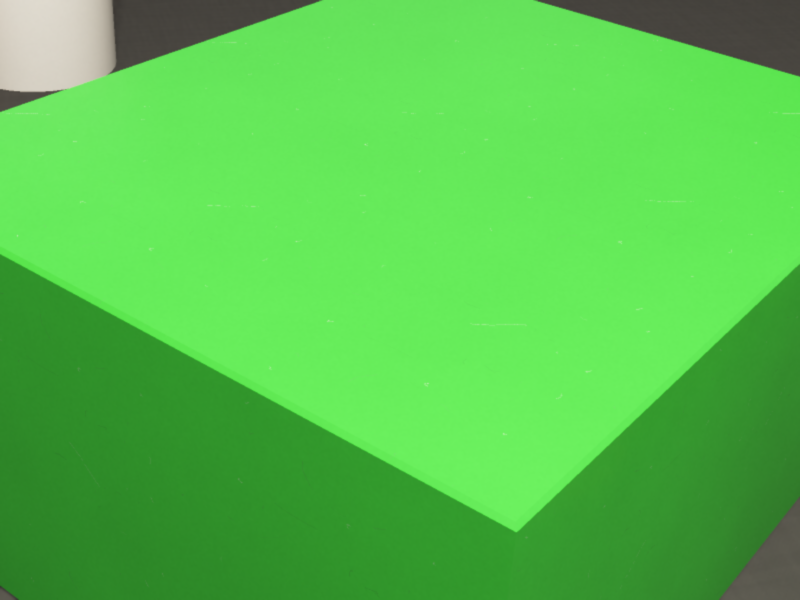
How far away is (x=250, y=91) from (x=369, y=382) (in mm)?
111

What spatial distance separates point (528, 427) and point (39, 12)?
355mm

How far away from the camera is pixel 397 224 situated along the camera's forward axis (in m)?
0.23

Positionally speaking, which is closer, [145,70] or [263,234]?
[263,234]

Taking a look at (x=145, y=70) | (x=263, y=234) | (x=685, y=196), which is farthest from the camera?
(x=145, y=70)

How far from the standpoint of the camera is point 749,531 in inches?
10.80

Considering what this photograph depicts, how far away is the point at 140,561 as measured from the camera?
22.5 centimetres

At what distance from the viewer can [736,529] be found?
26.3cm

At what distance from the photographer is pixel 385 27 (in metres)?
0.32

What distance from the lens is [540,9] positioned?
1.094 ft

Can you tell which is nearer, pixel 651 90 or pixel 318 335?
pixel 318 335

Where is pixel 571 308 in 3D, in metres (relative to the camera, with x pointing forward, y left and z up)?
(0.207, -0.028, -0.001)

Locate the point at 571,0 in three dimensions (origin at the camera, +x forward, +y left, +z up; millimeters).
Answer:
(619, -84, 147)

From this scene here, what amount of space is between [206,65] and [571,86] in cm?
8.4

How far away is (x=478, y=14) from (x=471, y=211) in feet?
0.36

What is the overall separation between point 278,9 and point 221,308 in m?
0.41

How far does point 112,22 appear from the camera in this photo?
505 mm

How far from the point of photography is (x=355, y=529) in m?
0.18

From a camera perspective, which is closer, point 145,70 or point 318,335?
point 318,335

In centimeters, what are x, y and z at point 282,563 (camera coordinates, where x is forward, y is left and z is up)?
(19.7, 1.8, -4.1)

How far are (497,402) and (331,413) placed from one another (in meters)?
0.02

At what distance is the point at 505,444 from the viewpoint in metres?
0.17

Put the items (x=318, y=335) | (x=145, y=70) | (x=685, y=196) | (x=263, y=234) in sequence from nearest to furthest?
(x=318, y=335), (x=263, y=234), (x=685, y=196), (x=145, y=70)
